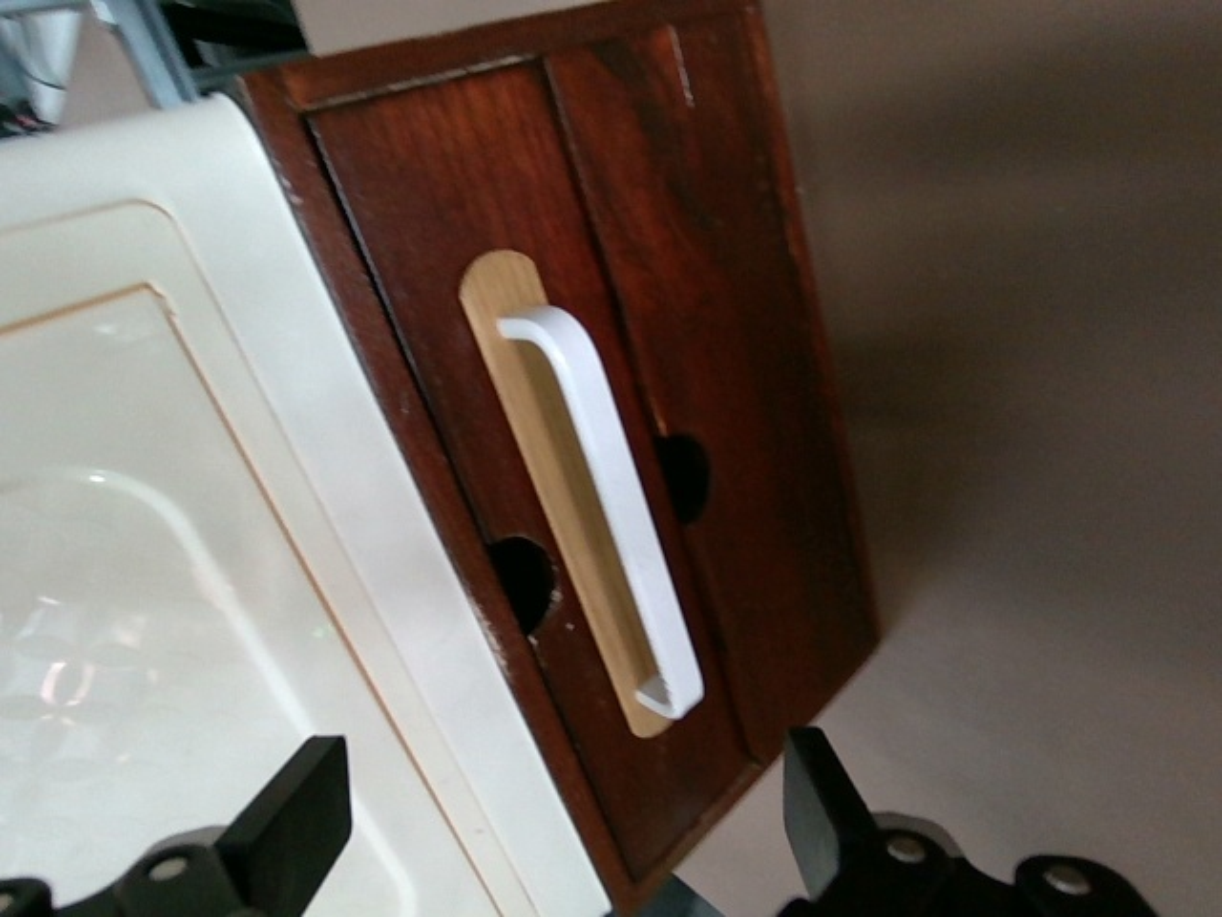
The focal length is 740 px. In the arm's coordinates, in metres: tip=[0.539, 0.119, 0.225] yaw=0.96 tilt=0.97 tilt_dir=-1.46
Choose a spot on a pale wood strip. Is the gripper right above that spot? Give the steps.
Pale wood strip: at (566, 484)
Spot straight below the gripper: (1030, 322)
Offset right in the image ≈ -0.082 m
Offset up in the image ≈ -0.034 m
Image right, in the arm's axes = (cos(yaw), sin(yaw)) = (cos(0.96), sin(0.96)) = (0.574, 0.819)
Image up, in the arm's axes = (-sin(yaw), cos(yaw)) = (-0.819, 0.574)
Move = offset right × image right + offset up × image up = -0.082 × (0.574, 0.819) + (-0.034) × (-0.819, 0.574) = (-0.019, -0.087) m
Target = tip + move = (0.539, 0.119) + (-0.019, -0.087) = (0.520, 0.032) m
Distance to move = √((-0.019)² + (-0.087)²) = 0.089 m
Lined up (within 0.02 m)? 0.089 ≥ 0.02, so no
